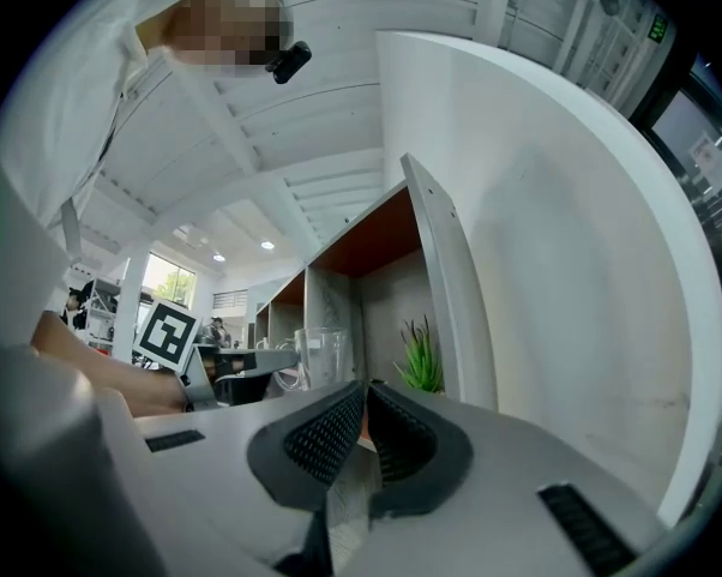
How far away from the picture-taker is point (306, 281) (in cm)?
34.3

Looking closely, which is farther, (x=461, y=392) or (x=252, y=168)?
(x=252, y=168)

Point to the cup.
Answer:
(318, 353)

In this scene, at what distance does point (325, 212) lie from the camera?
2.397 meters

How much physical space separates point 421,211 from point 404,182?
0.050 metres

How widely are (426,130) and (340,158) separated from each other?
1328mm

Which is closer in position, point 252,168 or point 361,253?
point 361,253

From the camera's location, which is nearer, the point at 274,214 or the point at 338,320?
the point at 338,320

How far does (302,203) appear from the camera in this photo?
2187 millimetres

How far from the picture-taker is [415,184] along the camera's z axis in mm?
170

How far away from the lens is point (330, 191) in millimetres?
2051

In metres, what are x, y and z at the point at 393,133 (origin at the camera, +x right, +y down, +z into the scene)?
(0.188, -0.929, 0.890)

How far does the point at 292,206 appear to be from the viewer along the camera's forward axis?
6.781 feet

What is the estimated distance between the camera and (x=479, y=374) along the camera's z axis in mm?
140

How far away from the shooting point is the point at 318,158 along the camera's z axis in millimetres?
1439

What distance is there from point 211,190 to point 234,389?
2.374m

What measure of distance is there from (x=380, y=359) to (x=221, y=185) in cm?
233.1

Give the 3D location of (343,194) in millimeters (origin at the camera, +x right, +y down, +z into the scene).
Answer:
(-223, -1169, 2130)
